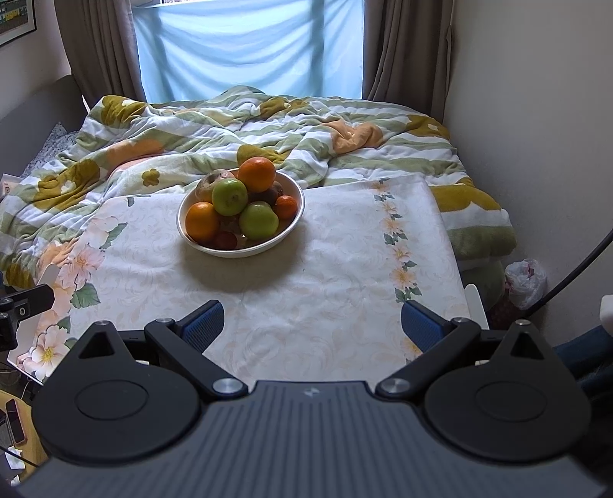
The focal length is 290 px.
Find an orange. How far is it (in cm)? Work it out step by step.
Location: (258, 174)
Edges: (244, 185), (271, 162)
Size in pixels = sqrt((271 - 244)**2 + (185 - 162)**2) = 35 px
Physical size ~ 4.9 cm
Depth = focal length * physical size / size in pixels = 290 * 4.9 / 35 = 40.6 cm
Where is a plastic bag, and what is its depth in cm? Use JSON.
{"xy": [525, 282], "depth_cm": 64.1}
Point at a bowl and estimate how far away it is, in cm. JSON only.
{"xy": [245, 251], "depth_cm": 35.2}
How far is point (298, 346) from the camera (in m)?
0.302
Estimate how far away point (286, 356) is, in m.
0.294
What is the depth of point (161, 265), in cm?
37.7
